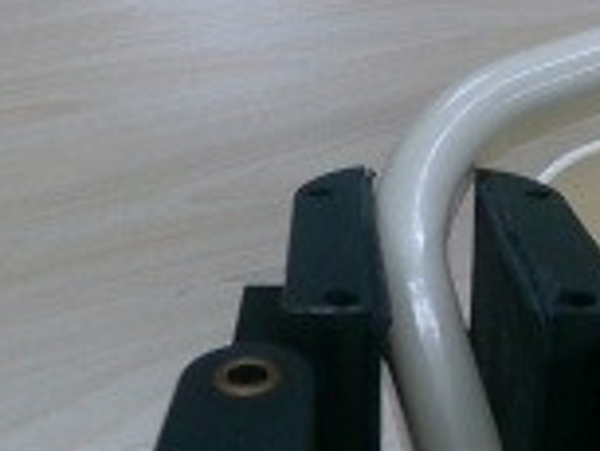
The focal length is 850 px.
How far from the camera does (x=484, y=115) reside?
92 millimetres

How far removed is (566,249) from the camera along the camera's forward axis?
82 mm

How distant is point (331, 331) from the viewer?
0.252 feet

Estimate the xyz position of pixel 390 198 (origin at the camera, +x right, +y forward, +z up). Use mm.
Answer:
(10, 93, 3)

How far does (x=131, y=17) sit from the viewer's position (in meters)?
0.366

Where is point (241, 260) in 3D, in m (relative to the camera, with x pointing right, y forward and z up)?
(-0.020, 0.304, -0.012)

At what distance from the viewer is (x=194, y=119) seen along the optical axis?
337 mm

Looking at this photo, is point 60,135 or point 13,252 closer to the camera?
point 13,252

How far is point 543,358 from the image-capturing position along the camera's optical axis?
0.073 metres

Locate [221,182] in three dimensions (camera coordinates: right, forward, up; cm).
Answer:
(-2.9, 32.2, 1.6)

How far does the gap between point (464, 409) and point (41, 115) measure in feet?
0.956

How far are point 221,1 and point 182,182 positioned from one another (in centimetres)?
9.3

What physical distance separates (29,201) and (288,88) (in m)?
0.108

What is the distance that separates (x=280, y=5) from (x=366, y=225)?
290 mm

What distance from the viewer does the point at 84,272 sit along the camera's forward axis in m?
0.306

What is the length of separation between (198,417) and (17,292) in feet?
0.832

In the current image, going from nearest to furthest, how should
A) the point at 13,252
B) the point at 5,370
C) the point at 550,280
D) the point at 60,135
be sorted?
the point at 550,280 < the point at 5,370 < the point at 13,252 < the point at 60,135

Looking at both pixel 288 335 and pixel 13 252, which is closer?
pixel 288 335

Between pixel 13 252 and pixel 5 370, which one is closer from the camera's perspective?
pixel 5 370

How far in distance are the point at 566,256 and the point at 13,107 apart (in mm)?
303

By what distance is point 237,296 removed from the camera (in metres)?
0.298

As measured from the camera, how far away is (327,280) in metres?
0.081

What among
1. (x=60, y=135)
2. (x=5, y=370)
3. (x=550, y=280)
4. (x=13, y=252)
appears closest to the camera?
(x=550, y=280)
